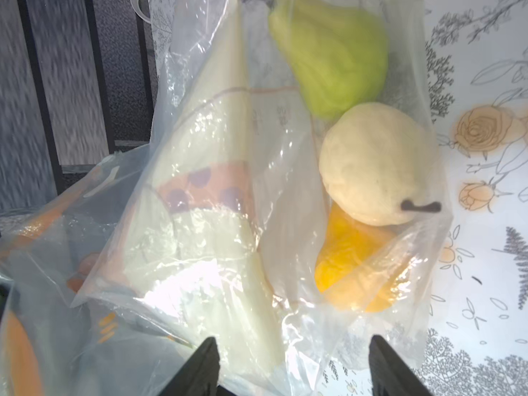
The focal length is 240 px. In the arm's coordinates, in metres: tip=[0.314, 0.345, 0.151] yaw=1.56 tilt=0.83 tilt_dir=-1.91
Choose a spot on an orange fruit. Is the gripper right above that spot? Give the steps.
Orange fruit: at (349, 267)
Going straight down, the gripper lands at: (420, 252)
Gap right in the picture: about -0.019 m
Gap up in the picture: about 0.005 m, after correcting for the viewing angle (in raw pixels, the point is below the landing spot)
Picture right, in the arm's axes = (cos(yaw), sin(yaw)) = (cos(1.56), sin(1.56)) = (0.011, 1.000)
Picture up, in the arm's axes = (-sin(yaw), cos(yaw)) = (-1.000, 0.011)
Move = gap right * picture right + gap up * picture up = -0.019 * (0.011, 1.000) + 0.005 * (-1.000, 0.011) = (-0.005, -0.019) m
New position = tip + move = (0.314, 0.345) + (-0.005, -0.019) = (0.309, 0.326) m
Length of the move = sqrt((-0.005)^2 + (-0.019)^2) = 0.01965 m
Lined up (within 0.02 m)? 0.01965 < 0.02, so yes
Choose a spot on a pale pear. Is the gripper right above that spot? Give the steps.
Pale pear: at (374, 166)
Going straight down, the gripper lands at: (420, 252)
Gap right in the picture: about -0.007 m
Gap up in the picture: about 0.064 m
Picture right, in the arm's axes = (cos(yaw), sin(yaw)) = (cos(1.56), sin(1.56)) = (0.011, 1.000)
Picture up, in the arm's axes = (-sin(yaw), cos(yaw)) = (-1.000, 0.011)
Move = gap right * picture right + gap up * picture up = -0.007 * (0.011, 1.000) + 0.064 * (-1.000, 0.011) = (-0.064, -0.006) m
New position = tip + move = (0.314, 0.345) + (-0.064, -0.006) = (0.250, 0.339) m
Length of the move = sqrt((-0.064)^2 + (-0.006)^2) = 0.064 m
Lined up (within 0.02 m)? 0.064 >= 0.02, so no
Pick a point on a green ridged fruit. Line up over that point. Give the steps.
Green ridged fruit: at (330, 57)
Going straight down, the gripper lands at: (420, 252)
Gap right in the picture: about -0.045 m
Gap up in the picture: about 0.125 m
Picture right, in the arm's axes = (cos(yaw), sin(yaw)) = (cos(1.56), sin(1.56)) = (0.011, 1.000)
Picture up, in the arm's axes = (-sin(yaw), cos(yaw)) = (-1.000, 0.011)
Move = gap right * picture right + gap up * picture up = -0.045 * (0.011, 1.000) + 0.125 * (-1.000, 0.011) = (-0.125, -0.044) m
New position = tip + move = (0.314, 0.345) + (-0.125, -0.044) = (0.189, 0.301) m
Length of the move = sqrt((-0.125)^2 + (-0.044)^2) = 0.133 m
Already lined up (within 0.02 m)? 0.133 >= 0.02, so no
